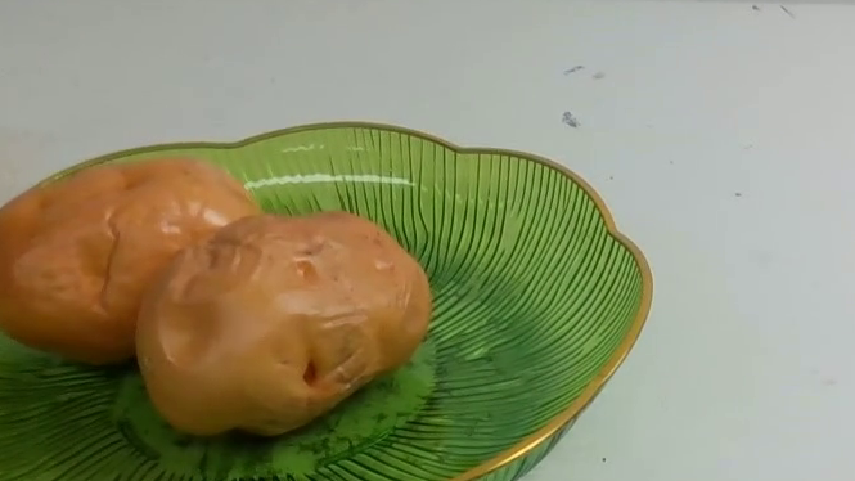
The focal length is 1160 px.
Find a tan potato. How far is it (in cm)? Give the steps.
Pixel: (85, 237)
Edges: (15, 340), (172, 158)
Span in pixels = sqrt((172 - 15)**2 + (340 - 158)**2) = 240 px
Physical span ~ 7.5 cm
Depth = focal length * physical span / span in pixels = 1160 * 7.5 / 240 = 36.2 cm
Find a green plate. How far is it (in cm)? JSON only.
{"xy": [10, 439], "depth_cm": 35.6}
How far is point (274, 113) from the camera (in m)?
0.579
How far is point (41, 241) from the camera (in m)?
0.358
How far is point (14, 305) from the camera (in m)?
0.356
